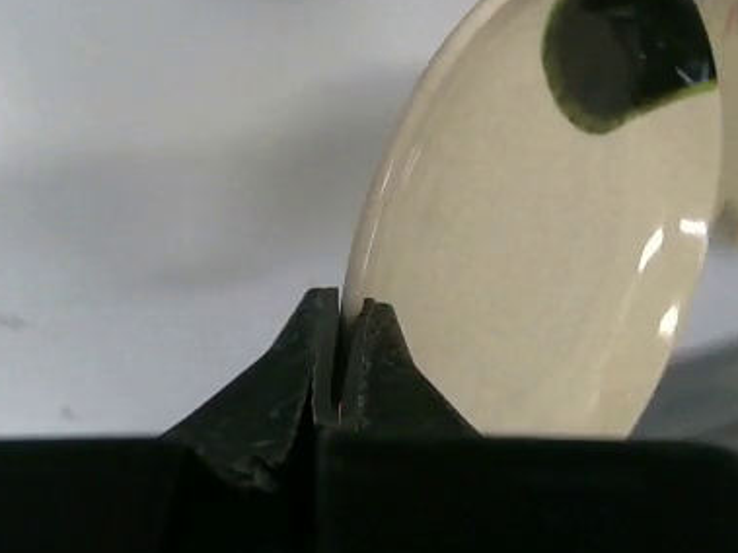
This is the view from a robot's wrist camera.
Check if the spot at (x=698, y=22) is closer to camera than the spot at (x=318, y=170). Yep
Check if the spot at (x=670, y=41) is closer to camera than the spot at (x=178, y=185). Yep
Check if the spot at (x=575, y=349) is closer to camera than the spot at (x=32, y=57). Yep
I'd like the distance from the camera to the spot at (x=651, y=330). ~8.4 in
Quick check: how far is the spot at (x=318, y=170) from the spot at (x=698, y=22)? ~6.2 in
